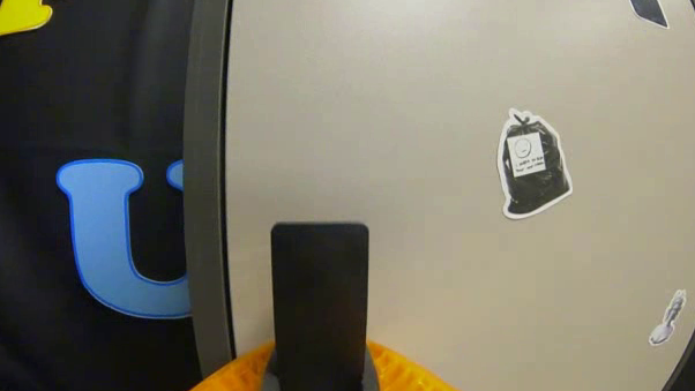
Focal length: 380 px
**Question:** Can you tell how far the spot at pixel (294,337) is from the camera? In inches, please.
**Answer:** 4.2

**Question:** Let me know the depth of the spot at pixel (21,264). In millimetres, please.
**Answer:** 448

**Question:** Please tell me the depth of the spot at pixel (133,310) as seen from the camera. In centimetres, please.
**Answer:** 51.1

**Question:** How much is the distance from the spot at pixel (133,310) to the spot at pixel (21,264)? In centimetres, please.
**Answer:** 22.4

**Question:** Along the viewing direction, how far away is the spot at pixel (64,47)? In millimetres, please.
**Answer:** 448

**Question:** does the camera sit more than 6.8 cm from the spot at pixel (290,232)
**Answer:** yes

